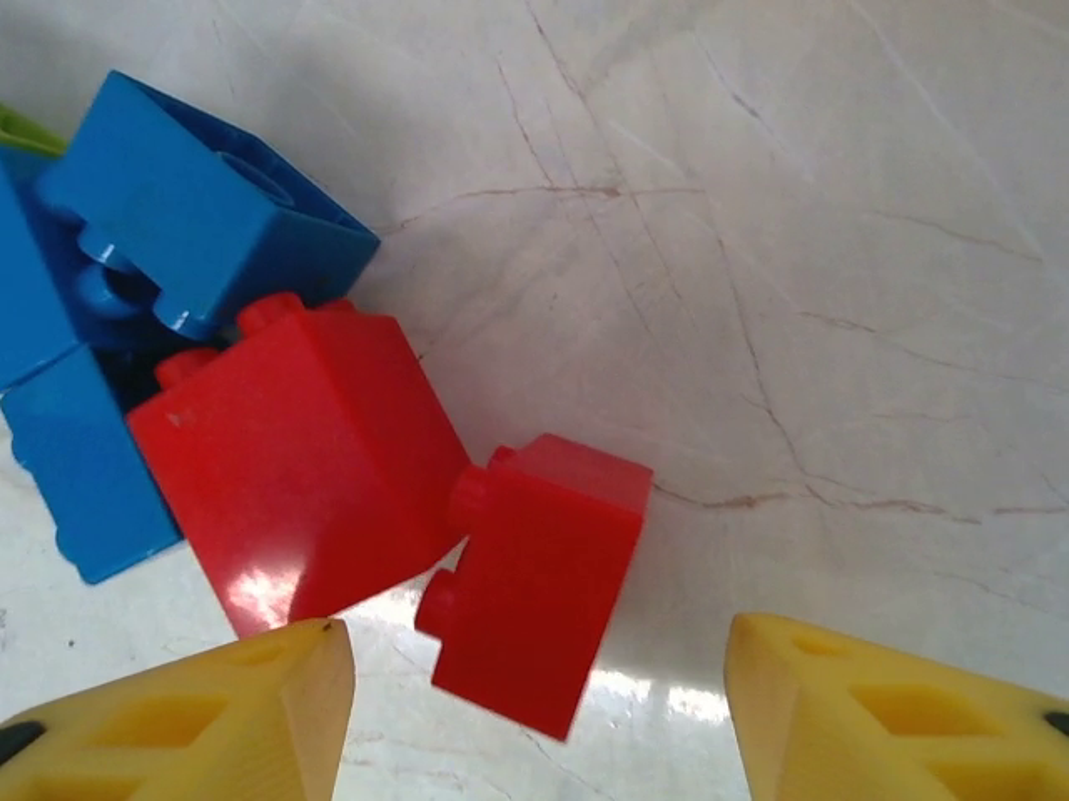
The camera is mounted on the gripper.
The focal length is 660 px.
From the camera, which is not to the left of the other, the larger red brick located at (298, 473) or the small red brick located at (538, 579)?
The small red brick.

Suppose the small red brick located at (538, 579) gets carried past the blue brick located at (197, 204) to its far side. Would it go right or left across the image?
Left.

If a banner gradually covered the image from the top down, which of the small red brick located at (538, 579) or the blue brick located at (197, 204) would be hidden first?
The blue brick.

